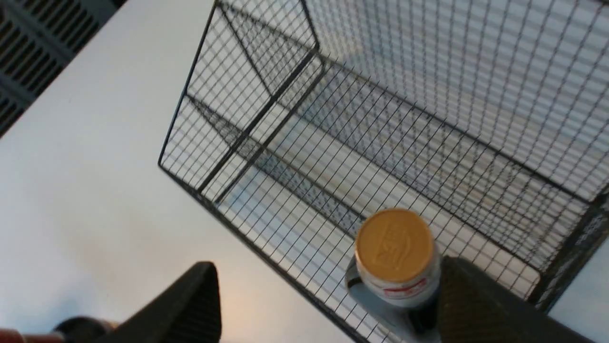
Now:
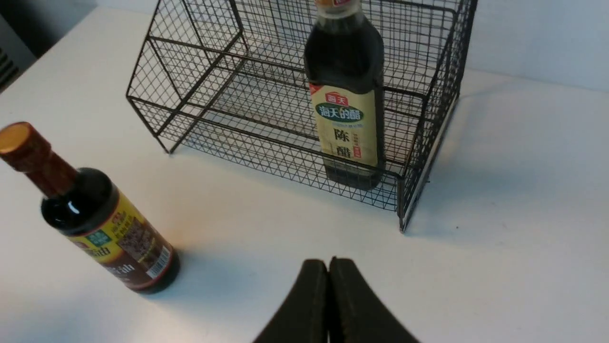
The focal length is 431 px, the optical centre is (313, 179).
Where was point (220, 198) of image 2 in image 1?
[253, 282]
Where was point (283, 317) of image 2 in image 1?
on the gripper
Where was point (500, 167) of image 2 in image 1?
out of view
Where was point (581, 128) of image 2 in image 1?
out of view
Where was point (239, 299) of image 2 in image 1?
out of view
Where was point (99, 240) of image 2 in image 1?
out of view
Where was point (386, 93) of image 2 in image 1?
[483, 185]
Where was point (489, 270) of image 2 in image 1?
out of view
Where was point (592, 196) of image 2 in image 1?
out of view
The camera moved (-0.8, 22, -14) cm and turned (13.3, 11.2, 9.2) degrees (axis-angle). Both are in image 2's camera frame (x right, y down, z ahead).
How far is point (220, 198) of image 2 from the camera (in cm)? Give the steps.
Match in image 1: (253, 282)
Lens distortion: small
Without the rotation = (253, 282) rotated by (-13.3, -11.2, -9.2) degrees = (182, 421)
Parallax in y = 421 - 198 = 223 px
Pixels from centre = 421 - 179 = 242 px
Depth = (focal length * move down - pixels from centre * move ahead) / parallax = (431 * 22 - 242 * (-14)) / 223 = (9482 - (-3388)) / 223 = 12870 / 223 = 57.7 cm
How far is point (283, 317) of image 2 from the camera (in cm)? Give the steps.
Match in image 1: it moves with the camera, so can't triangulate
Estimated depth ≈ 8.5 cm
